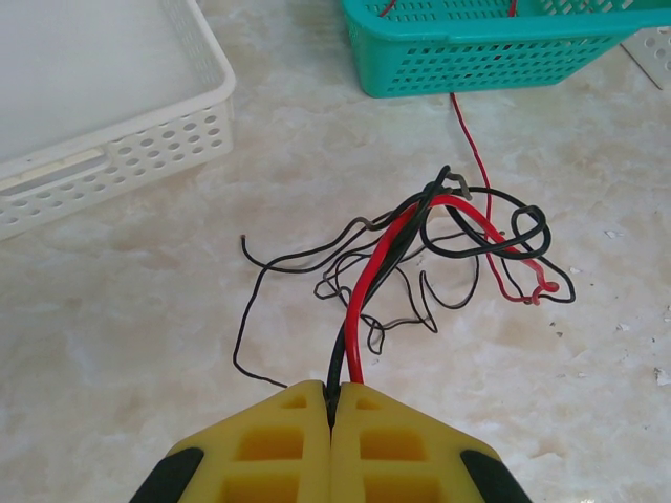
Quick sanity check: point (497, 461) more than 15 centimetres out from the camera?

no

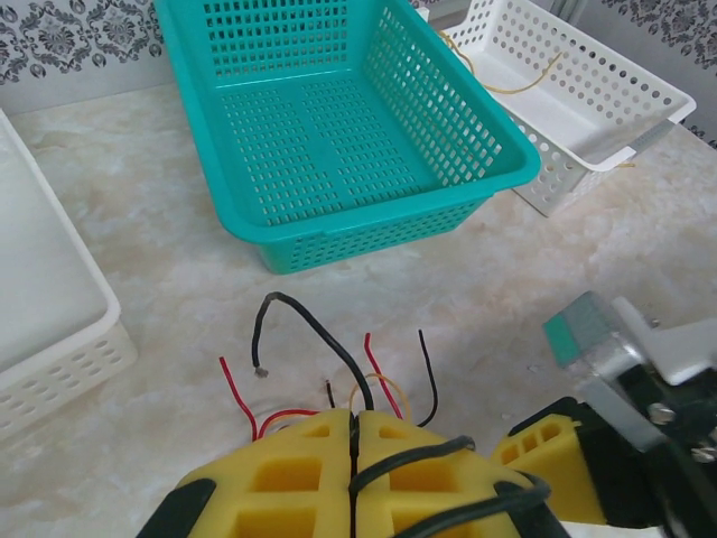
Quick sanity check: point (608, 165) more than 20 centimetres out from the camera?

yes

